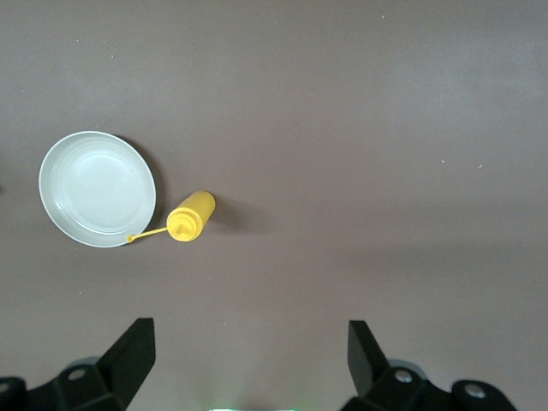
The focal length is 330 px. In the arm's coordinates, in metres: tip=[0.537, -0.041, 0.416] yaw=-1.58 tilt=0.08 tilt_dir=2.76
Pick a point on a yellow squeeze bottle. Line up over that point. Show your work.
Yellow squeeze bottle: at (185, 223)
Where the gripper would land: (274, 196)
Gap right in the image ≈ -0.112 m
Gap up in the image ≈ -0.011 m
Image right, in the arm's axes = (cos(yaw), sin(yaw)) = (cos(-1.58), sin(-1.58)) = (-0.009, -1.000)
Image up, in the arm's axes = (-sin(yaw), cos(yaw)) = (1.000, -0.009)
Move = gap right · image right + gap up · image up = -0.112 · (-0.009, -1.000) + (-0.011) · (1.000, -0.009) = (-0.010, 0.112) m
Goal = tip + move = (0.537, -0.041) + (-0.010, 0.112) = (0.527, 0.071) m
Distance to move = √((-0.010)² + 0.112²) = 0.112 m
Already lined up (within 0.02 m)? 0.112 ≥ 0.02, so no
